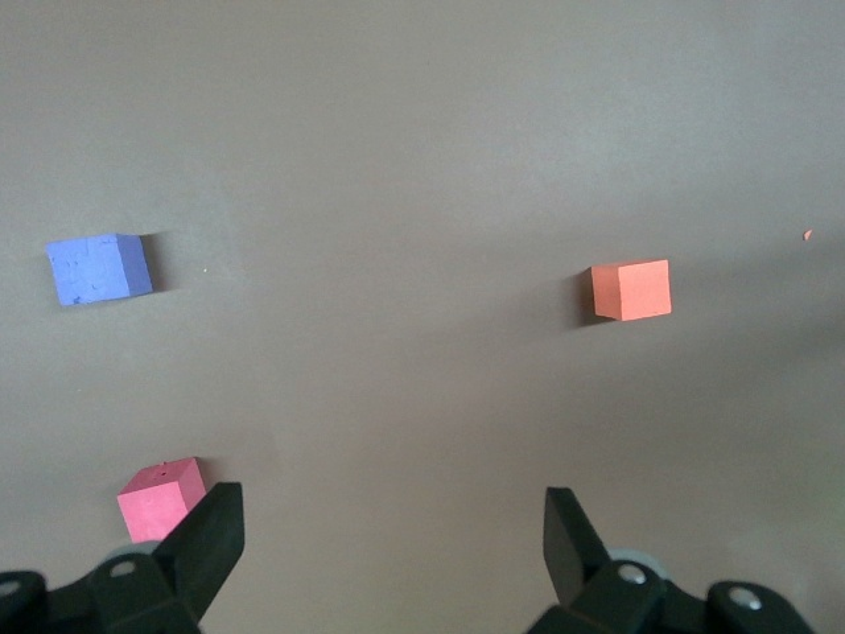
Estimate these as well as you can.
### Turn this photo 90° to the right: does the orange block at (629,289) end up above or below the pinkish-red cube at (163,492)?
below

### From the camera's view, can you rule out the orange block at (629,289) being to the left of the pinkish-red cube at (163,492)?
yes

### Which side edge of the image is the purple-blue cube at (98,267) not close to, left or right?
right

